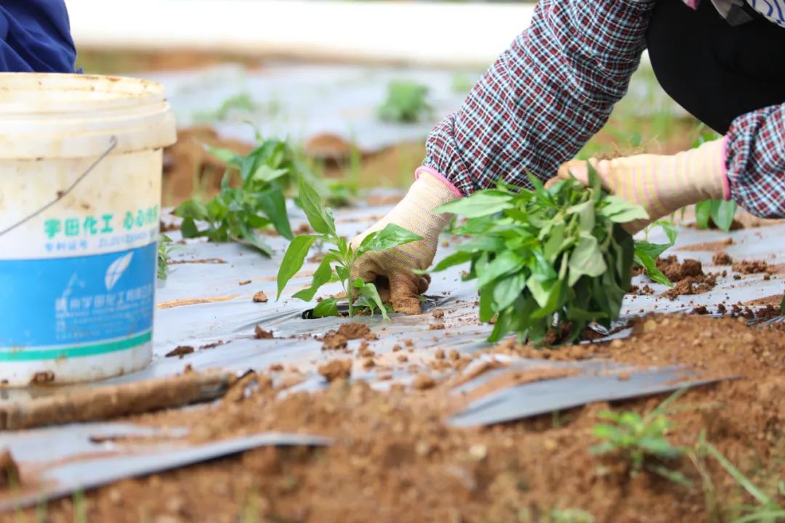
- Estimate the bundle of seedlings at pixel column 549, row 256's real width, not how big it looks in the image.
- Roughly 25.9 centimeters.
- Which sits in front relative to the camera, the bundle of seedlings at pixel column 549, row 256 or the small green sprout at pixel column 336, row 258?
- The nearer one is the bundle of seedlings.
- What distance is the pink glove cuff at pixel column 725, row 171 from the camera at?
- The pink glove cuff at pixel column 725, row 171 sits about 200.7 centimeters away.
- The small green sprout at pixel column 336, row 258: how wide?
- Looks like 19.0 centimeters.
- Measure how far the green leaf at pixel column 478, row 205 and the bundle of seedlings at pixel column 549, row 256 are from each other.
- Approximately 12.8 centimeters.
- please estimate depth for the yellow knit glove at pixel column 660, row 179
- It's roughly 202.9 centimeters from the lens.
